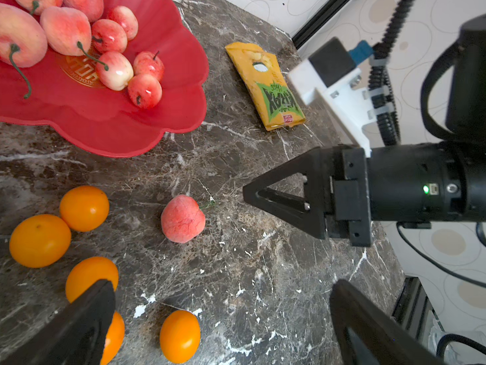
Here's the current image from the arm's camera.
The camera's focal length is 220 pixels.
For the arm to point straight at the red bowl @ (92, 115), its up/down shift in the gripper's own frame is 0.03 m up.
Ignoring sideways offset, the red bowl @ (92, 115) is ahead of the fingertips along the gripper's axis by 0.16 m.
In the gripper's camera frame, the direction toward the yellow-green snack bag @ (256, 64) is up.
The lateral shift required before the jaws line up with the yellow-green snack bag @ (256, 64) is 0.07 m right.
Depth-wise, along the approach, the yellow-green snack bag @ (256, 64) lies in front of the fingers by 0.41 m.
